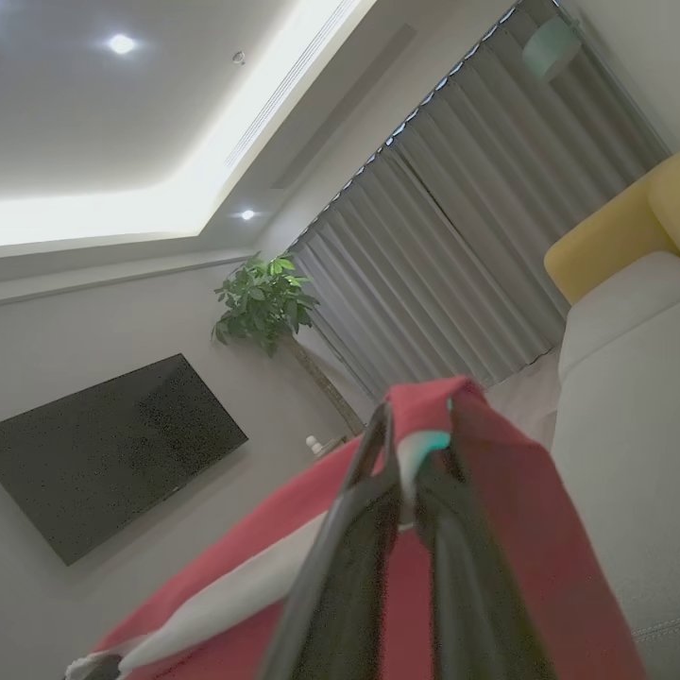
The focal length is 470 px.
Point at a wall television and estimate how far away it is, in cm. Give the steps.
Position in the image: (101, 454)
Edges: (16, 502), (199, 375)
Apparent size = sqrt((199 - 16)^2 + (502 - 375)^2) = 223 px
Physical size ≈ 117.9 cm
Depth = focal length * physical size / apparent size = 470 * 117.9 / 223 = 248.5 cm
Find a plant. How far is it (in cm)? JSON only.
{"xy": [266, 298], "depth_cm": 340.0}
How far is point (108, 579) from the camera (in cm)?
214.6
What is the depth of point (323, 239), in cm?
405.8
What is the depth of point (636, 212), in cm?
236.1
